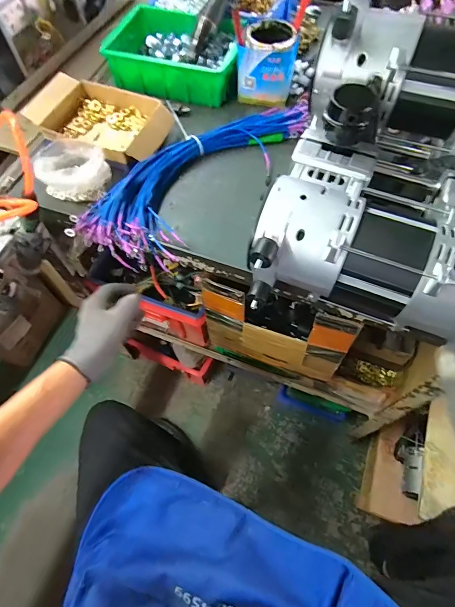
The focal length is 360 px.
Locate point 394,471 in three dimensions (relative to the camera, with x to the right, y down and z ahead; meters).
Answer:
(0.424, 0.428, 0.926)

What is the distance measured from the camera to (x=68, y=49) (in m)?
0.798

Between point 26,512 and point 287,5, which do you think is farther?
point 26,512

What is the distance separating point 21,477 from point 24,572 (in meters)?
0.249

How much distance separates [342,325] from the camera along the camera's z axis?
562 millimetres

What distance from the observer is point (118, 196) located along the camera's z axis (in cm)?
55.4

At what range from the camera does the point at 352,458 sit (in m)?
1.101

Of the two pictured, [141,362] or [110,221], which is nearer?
[110,221]

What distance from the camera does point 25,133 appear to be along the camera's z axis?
26.18 inches

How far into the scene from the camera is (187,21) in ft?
2.516

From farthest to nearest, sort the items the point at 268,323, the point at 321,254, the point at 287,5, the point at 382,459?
the point at 382,459
the point at 287,5
the point at 268,323
the point at 321,254

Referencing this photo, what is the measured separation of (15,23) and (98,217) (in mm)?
518

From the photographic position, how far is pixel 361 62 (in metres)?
0.438

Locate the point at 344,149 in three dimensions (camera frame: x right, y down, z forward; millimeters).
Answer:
(149, -194, 460)

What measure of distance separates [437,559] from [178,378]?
2.670ft

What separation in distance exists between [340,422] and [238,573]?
30.69 inches

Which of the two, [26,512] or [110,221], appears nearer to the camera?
[110,221]

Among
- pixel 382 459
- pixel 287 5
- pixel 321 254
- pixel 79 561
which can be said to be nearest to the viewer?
pixel 321 254

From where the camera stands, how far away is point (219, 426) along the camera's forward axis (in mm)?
1149

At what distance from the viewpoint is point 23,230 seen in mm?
558

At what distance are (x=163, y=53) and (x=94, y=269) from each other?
1.639 ft

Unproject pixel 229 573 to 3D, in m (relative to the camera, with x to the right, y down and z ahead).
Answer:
(0.002, 0.315, 0.424)

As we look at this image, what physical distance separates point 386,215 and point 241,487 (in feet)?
3.068
